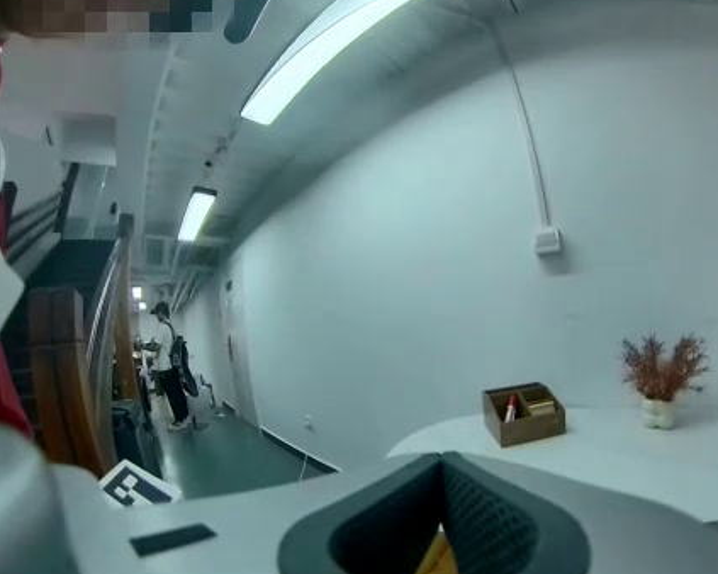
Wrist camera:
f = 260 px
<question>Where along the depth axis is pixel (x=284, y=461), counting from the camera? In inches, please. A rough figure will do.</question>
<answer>Approx. 82 in</answer>
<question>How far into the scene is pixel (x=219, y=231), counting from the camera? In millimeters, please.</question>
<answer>Approx. 3724 mm</answer>
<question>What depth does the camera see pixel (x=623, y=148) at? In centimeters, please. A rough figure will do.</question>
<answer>Approx. 52 cm</answer>
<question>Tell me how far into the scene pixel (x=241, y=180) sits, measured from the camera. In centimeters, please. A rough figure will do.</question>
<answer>Approx. 275 cm</answer>
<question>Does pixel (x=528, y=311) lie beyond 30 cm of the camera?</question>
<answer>Yes</answer>
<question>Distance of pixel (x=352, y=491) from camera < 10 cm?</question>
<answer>Yes</answer>
